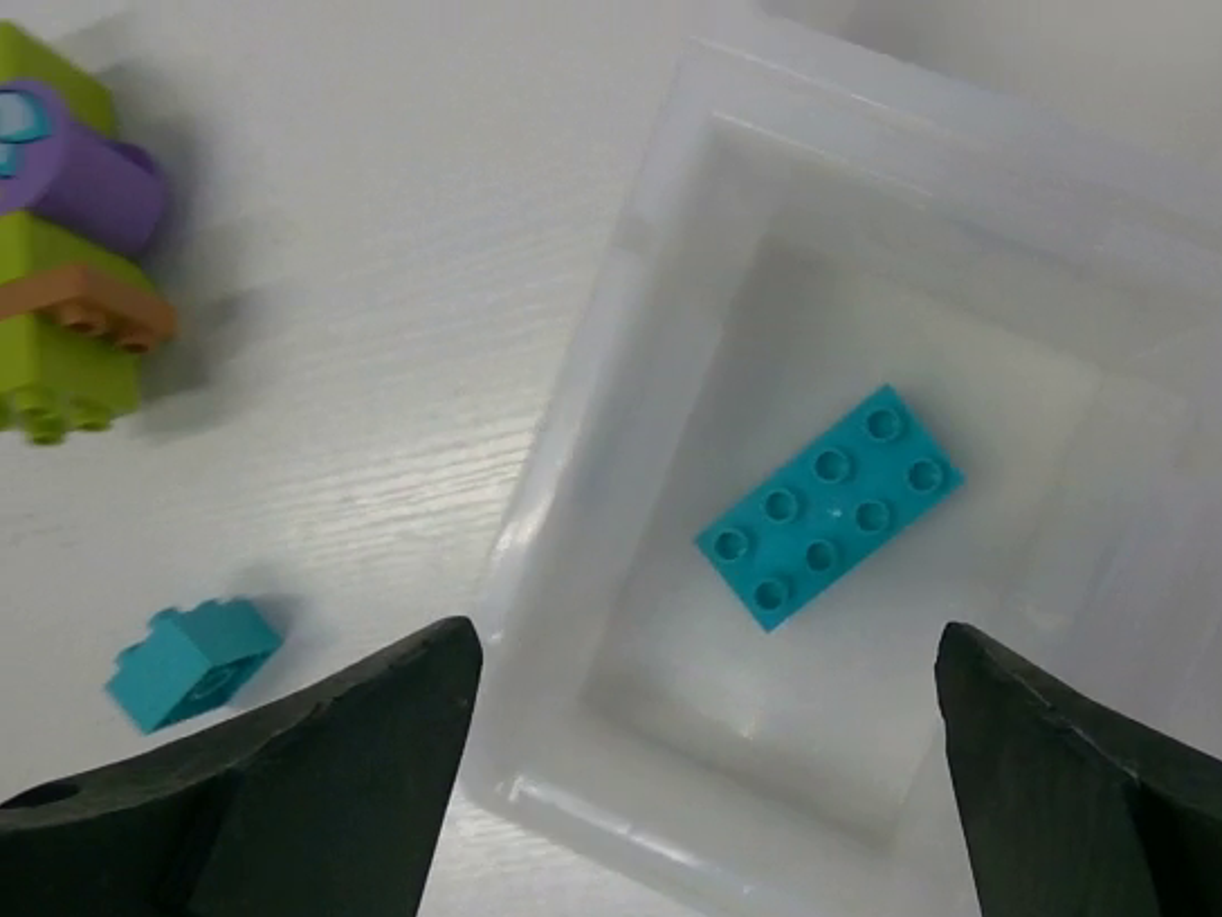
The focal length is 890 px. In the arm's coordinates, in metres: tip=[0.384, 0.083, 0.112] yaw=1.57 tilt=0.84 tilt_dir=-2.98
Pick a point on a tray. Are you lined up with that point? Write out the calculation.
Tray: at (607, 338)
Where the gripper would land if lowered vertically: (770, 595)
Error right in the image ≈ -0.023 m
Error up in the image ≈ 0.055 m
Image right, in the arm's axes = (cos(yaw), sin(yaw)) = (cos(1.57), sin(1.57)) = (0.001, 1.000)
Image up, in the arm's axes = (-sin(yaw), cos(yaw)) = (-1.000, 0.001)
Move = error right * image right + error up * image up = -0.023 * (0.001, 1.000) + 0.055 * (-1.000, 0.001) = (-0.055, -0.023) m
New position = tip + move = (0.384, 0.083) + (-0.055, -0.023) = (0.329, 0.060) m
Distance to move = sqrt((-0.055)^2 + (-0.023)^2) = 0.060 m
Lined up (within 0.02 m)? 0.060 >= 0.02, so no
